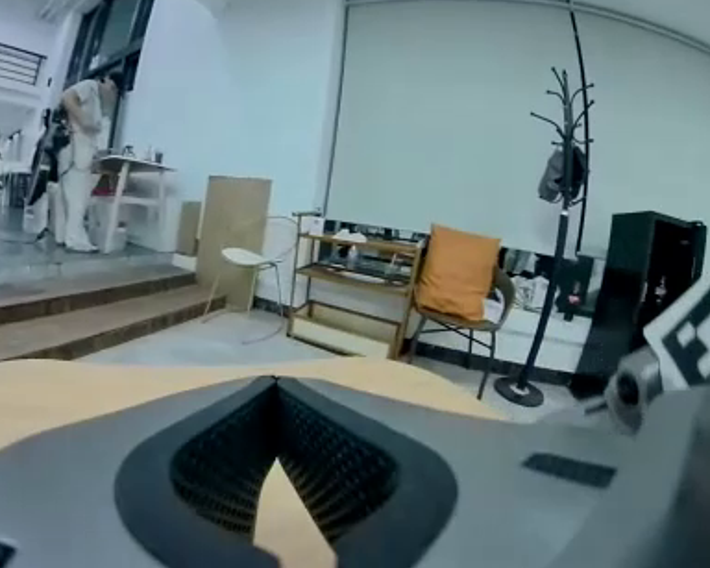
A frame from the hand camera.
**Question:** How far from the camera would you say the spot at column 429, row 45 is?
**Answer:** About 1.632 metres from the camera.

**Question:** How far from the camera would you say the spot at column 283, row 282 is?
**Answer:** About 1.977 metres from the camera.

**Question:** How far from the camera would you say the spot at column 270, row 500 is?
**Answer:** About 0.284 metres from the camera.

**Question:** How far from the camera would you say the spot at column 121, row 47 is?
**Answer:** About 2.277 metres from the camera.

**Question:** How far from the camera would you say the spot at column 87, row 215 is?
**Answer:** About 1.627 metres from the camera.

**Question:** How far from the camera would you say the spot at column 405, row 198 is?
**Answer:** About 1.896 metres from the camera.

